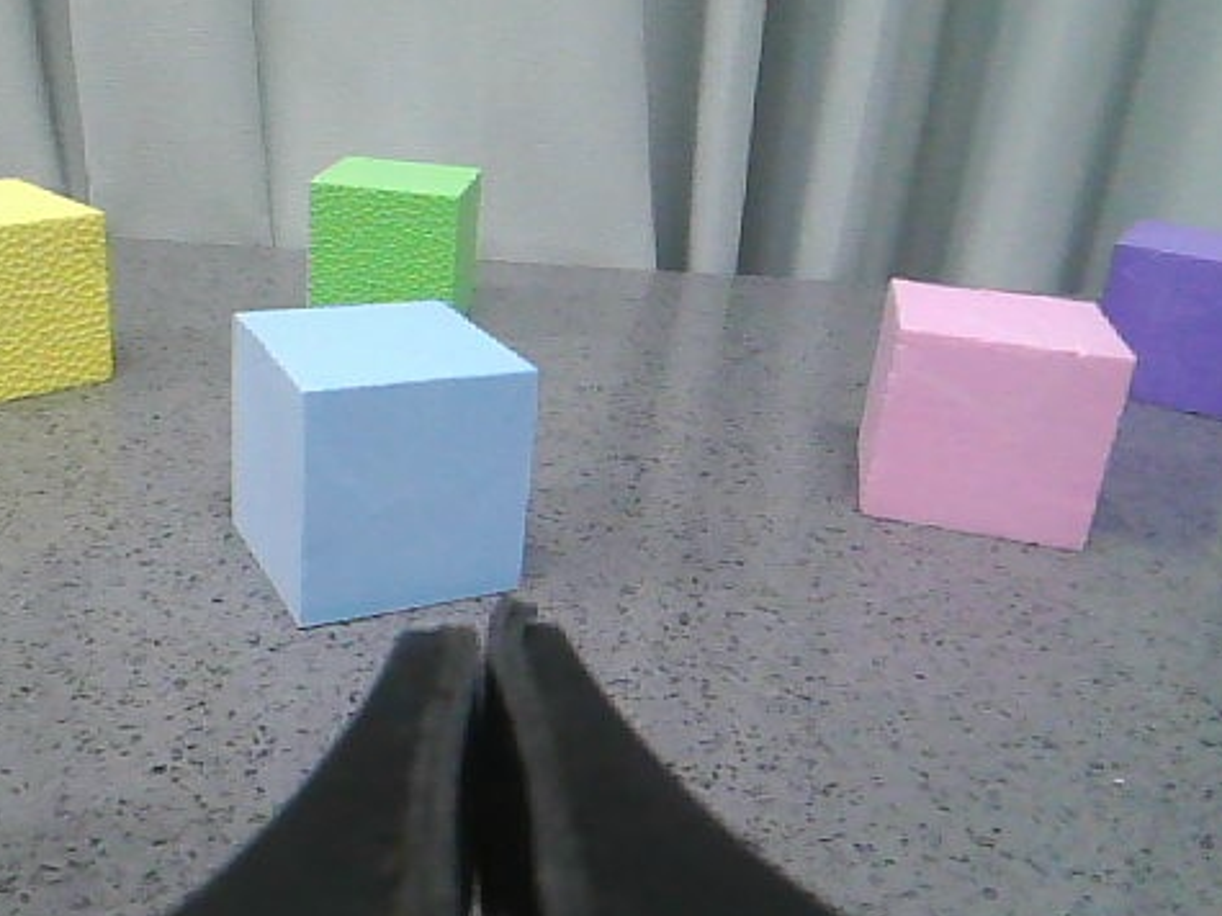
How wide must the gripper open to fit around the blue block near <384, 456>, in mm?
That'd be about 81 millimeters.
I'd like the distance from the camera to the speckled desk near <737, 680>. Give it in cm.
That's 29.3 centimeters.
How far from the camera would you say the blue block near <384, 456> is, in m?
0.293 meters or so.
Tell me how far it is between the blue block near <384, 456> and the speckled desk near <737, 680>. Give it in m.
~0.097 meters
